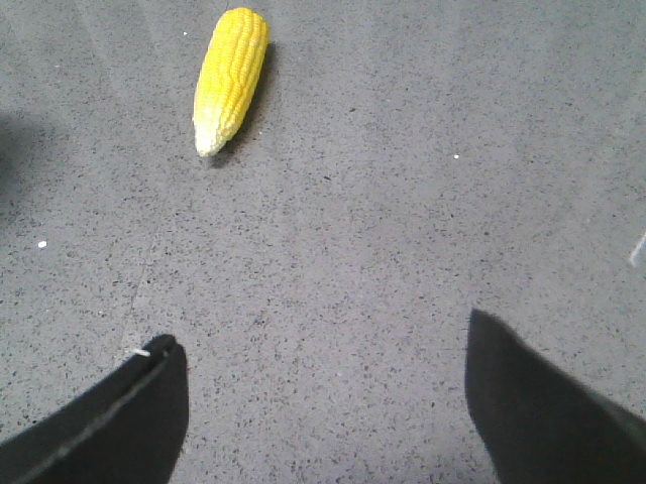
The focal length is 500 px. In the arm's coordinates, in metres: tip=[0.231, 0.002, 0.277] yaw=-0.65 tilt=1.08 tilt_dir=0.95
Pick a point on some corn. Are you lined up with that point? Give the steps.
Corn: at (229, 73)
Going straight down, the gripper lands: below the picture
Gap right in the picture ≈ -0.085 m
Gap up in the picture ≈ 0.321 m
Picture right, in the arm's axes = (cos(yaw), sin(yaw)) = (cos(-0.65), sin(-0.65)) = (0.796, -0.605)
Picture up, in the arm's axes = (-sin(yaw), cos(yaw)) = (0.605, 0.796)
Move = gap right × picture right + gap up × picture up = -0.085 × (0.796, -0.605) + 0.321 × (0.605, 0.796) = (0.127, 0.307) m
Target = tip + move = (0.231, 0.002) + (0.127, 0.307) = (0.358, 0.309) m
Distance to move = √(0.127² + 0.307²) = 0.332 m
Lined up (within 0.02 m)? 0.332 ≥ 0.02, so no
